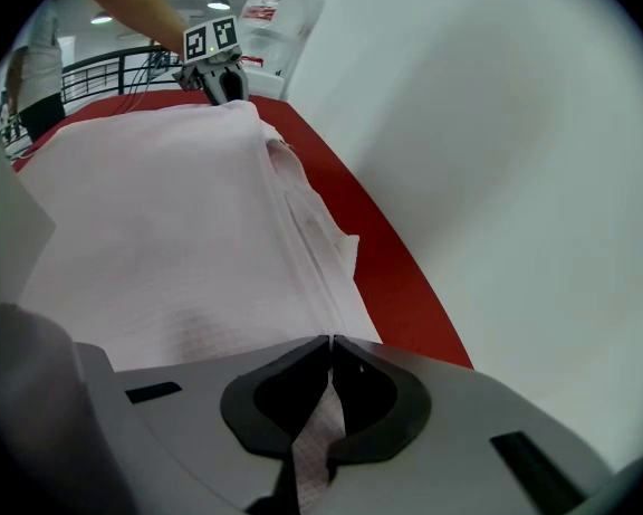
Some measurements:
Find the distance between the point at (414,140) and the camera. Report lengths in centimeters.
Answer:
19.1 cm.
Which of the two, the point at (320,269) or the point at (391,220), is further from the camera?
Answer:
The point at (391,220).
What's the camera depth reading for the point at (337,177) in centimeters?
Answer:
27.0 cm.
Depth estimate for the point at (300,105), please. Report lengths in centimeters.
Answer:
45.3 cm.
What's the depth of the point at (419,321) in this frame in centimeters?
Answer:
15.8 cm.
